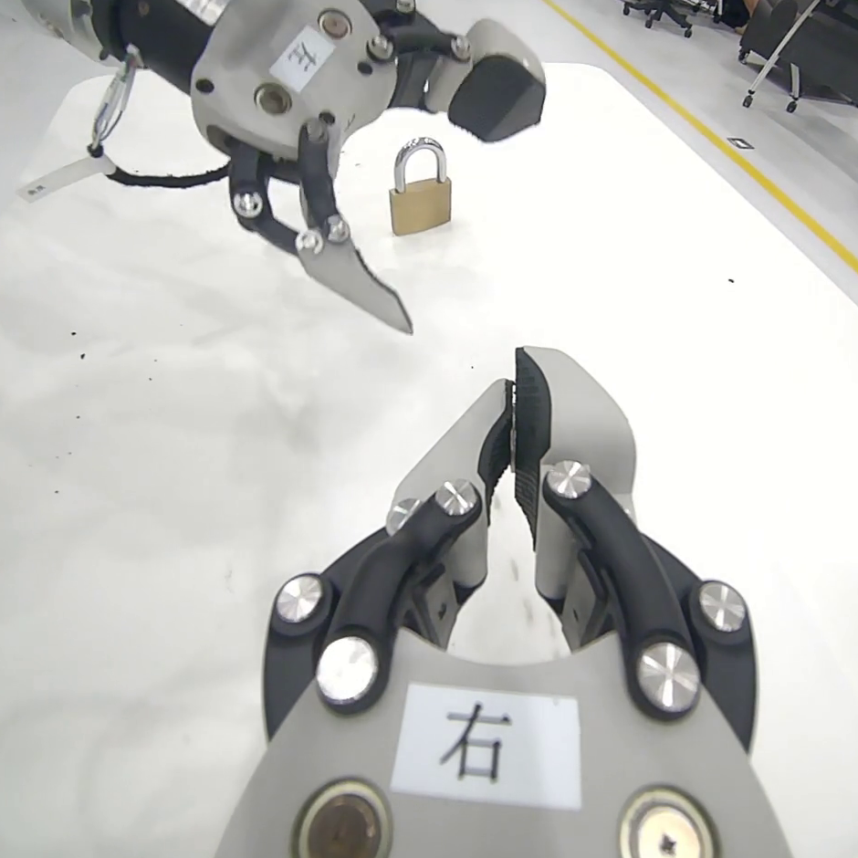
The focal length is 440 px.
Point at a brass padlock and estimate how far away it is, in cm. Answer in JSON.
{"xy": [421, 194], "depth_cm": 29.0}
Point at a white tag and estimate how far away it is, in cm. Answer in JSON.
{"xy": [57, 182], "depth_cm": 30.0}
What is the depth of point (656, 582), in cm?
7.1
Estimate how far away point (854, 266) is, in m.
1.74
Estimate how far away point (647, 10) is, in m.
3.80
